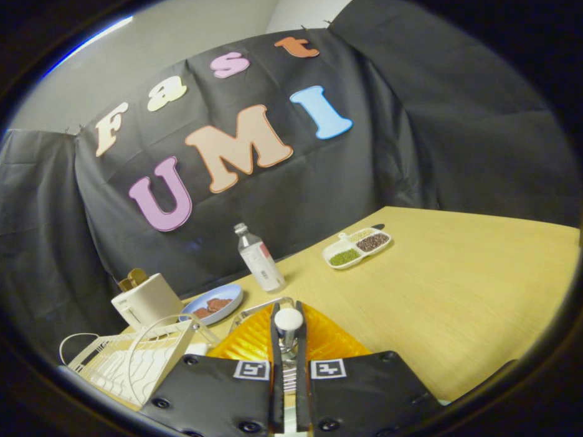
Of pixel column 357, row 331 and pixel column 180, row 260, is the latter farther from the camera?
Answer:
Yes
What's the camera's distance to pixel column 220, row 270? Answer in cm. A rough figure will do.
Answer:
82 centimetres
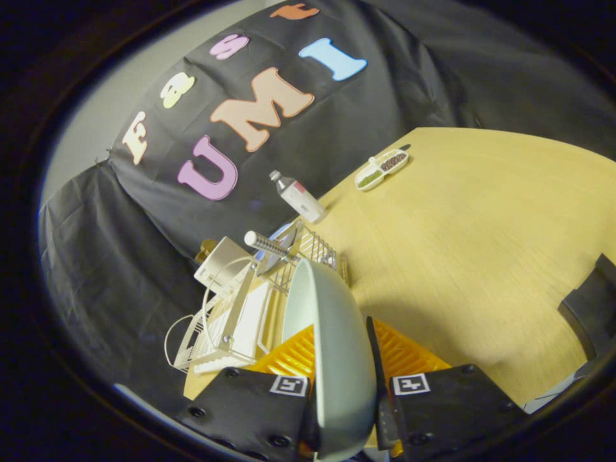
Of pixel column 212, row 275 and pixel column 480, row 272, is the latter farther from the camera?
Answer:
No
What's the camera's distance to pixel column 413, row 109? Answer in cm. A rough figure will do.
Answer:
59 centimetres
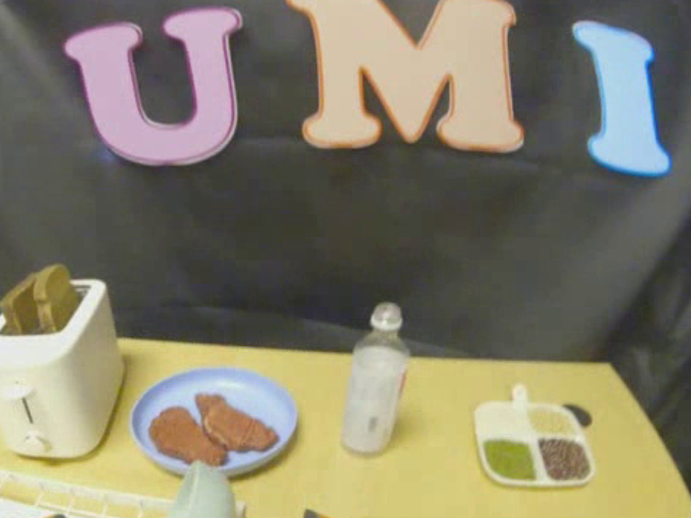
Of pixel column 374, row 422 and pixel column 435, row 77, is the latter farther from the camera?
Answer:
Yes
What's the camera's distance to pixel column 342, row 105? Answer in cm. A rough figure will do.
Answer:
73 centimetres
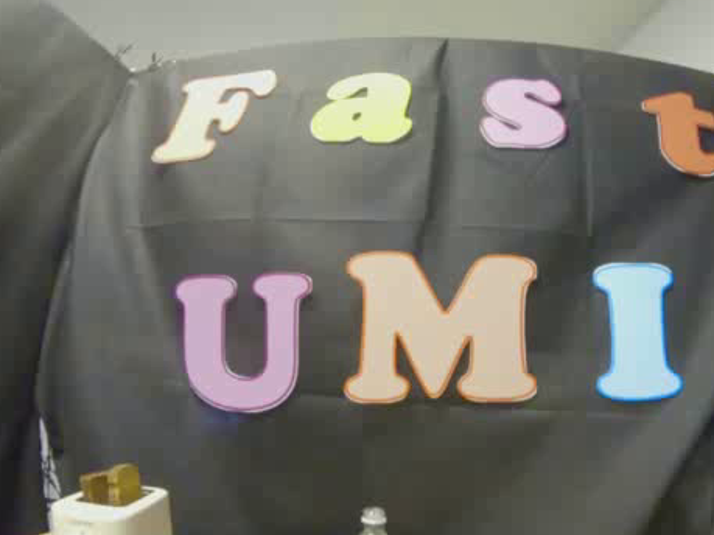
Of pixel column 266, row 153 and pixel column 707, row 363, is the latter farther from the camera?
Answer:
No
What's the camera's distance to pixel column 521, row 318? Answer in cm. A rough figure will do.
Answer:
95 centimetres
